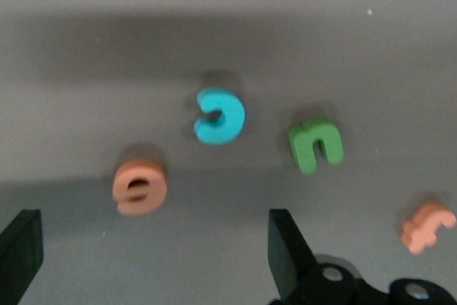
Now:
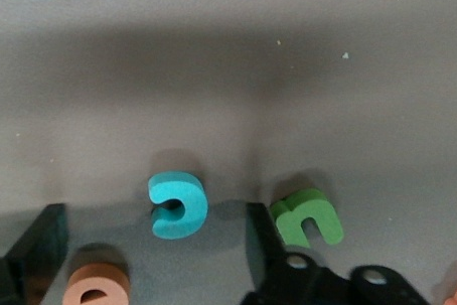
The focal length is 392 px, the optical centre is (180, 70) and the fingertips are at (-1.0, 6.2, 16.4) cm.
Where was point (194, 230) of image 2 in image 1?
[231, 138]
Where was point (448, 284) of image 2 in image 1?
[409, 208]
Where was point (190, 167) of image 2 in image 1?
[233, 85]
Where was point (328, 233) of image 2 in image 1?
[332, 154]
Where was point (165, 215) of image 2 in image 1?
[207, 122]
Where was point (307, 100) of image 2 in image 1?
[333, 44]
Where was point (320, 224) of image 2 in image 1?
[327, 147]
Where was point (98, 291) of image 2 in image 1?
[142, 180]
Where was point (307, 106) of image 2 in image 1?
[332, 49]
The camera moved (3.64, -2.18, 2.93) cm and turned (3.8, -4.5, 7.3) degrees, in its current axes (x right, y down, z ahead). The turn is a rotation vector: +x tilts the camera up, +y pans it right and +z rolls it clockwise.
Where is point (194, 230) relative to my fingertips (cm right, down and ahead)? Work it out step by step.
Same point in image 1: (231, 138)
Lens distortion: small
Without the rotation = (231, 138) rotated by (-3.8, 4.5, -7.3) degrees = (274, 157)
Parallax in x = 274 - 194 = 80 px
Pixels from centre = 274 - 180 = 94 px
Depth = (focal length · move right - pixels from centre · move ahead) / parallax = (392 · 3.64 - 94 · 2.93) / 80 = (1426.88 - 275.42) / 80 = 1151.46 / 80 = 14.4 cm
Right of the camera = (x - centre x) · depth / focal length = (194 - 180) · 14.4 / 392 = 0.5 cm
Down from the camera = (y - centre y) · depth / focal length = (230 - 70) · 14.4 / 392 = 5.9 cm
Offset = (right, down, depth) - fingertips = (0.5, 5.9, 14.4) - (-1.0, 6.2, 16.4) = (1.5, -0.3, -2.0) cm
Would the fingertips close on that exact spot? yes
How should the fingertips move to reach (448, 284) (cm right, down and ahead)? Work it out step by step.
Same point in image 1: (409, 208)
Lens distortion: small
Without the rotation = (409, 208) rotated by (-3.8, 4.5, -7.3) degrees = (478, 211)
Parallax in y = 211 - 284 = -73 px
Pixels from centre = 211 - 70 = 141 px
Depth = (focal length · move down - pixels from centre · move ahead) / parallax = (392 · (-2.18) - 141 · 2.93) / (-73) = (-854.56 - 413.13) / (-73) = -1267.69 / (-73) = 17.4 cm
Right of the camera = (x - centre x) · depth / focal length = (448 - 180) · 17.4 / 392 = 11.9 cm
Down from the camera = (y - centre y) · depth / focal length = (284 - 70) · 17.4 / 392 = 9.5 cm
Offset = (right, down, depth) - fingertips = (11.9, 9.5, 17.4) - (-1.0, 6.2, 16.4) = (12.9, 3.3, 1.0) cm
Would the fingertips close on that exact spot? no
